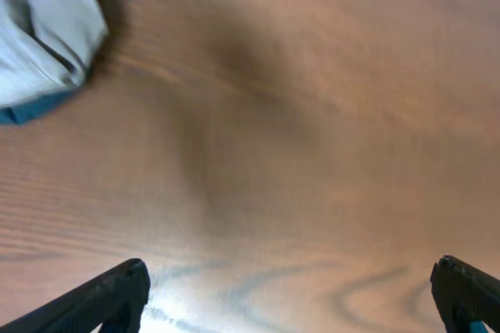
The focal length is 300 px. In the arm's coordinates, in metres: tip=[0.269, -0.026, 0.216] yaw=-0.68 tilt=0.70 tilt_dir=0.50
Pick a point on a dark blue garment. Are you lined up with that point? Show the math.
Dark blue garment: pixel (16, 115)
Going straight down, the gripper lands at: (221, 238)
Offset right in the picture ≈ -0.170 m
Offset up in the picture ≈ 0.099 m
Picture right, in the arm's axes = (cos(yaw), sin(yaw)) = (cos(-0.68), sin(-0.68)) = (0.778, -0.629)
Picture up, in the arm's axes = (-sin(yaw), cos(yaw)) = (0.629, 0.778)
Move = offset right · picture right + offset up · picture up = -0.170 · (0.778, -0.629) + 0.099 · (0.629, 0.778) = (-0.070, 0.184) m
Goal = tip + move = (0.269, -0.026) + (-0.070, 0.184) = (0.199, 0.158) m
Length of the move = √((-0.070)² + 0.184²) = 0.197 m
Lined up (within 0.02 m)? 0.197 ≥ 0.02, so no
